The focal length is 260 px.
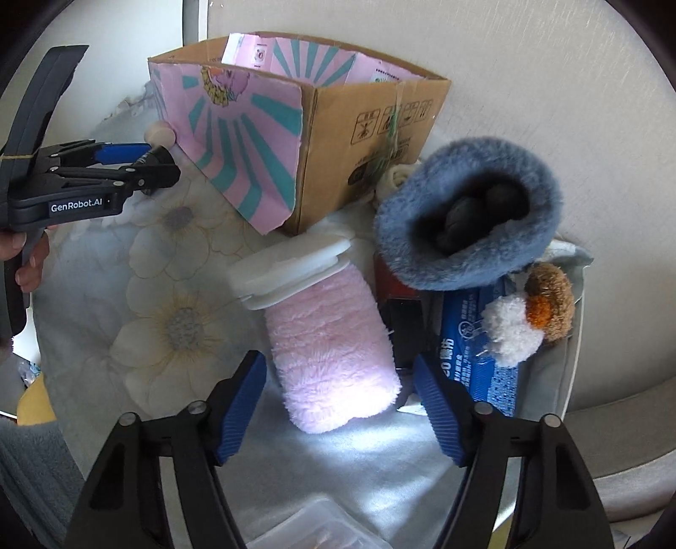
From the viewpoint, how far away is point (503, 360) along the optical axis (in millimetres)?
98

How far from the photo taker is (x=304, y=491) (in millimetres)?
95

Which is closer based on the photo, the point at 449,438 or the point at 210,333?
the point at 449,438

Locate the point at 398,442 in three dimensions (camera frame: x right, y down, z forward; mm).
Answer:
(30, 79, 114)

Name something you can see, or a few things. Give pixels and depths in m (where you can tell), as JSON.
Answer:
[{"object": "white cap", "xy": [292, 266], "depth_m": 0.108}, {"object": "clear plastic container", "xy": [313, 528]}, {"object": "blue fluffy slipper", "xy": [469, 224], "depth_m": 0.116}, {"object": "white-and-brown pompom", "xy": [528, 321], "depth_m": 0.118}, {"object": "box", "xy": [271, 139], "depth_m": 0.113}, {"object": "blue packet", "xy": [478, 359], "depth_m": 0.119}]

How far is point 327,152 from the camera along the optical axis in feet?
0.390

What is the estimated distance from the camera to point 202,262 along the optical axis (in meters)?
0.146

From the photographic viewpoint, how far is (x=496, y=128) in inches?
6.43

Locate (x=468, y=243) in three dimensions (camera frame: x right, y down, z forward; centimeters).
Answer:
(6.6, -2.3, 12.0)

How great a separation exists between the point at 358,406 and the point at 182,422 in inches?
2.74

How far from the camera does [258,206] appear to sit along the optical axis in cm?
15.2

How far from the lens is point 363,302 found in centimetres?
11.3

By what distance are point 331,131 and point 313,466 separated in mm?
160

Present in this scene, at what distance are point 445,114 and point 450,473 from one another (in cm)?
28.5

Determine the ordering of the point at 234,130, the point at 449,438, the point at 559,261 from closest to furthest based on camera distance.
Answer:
the point at 449,438 < the point at 234,130 < the point at 559,261

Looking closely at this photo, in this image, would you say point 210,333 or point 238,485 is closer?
point 238,485

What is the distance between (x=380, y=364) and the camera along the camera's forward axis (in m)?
0.104

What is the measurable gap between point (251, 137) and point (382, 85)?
0.077 meters
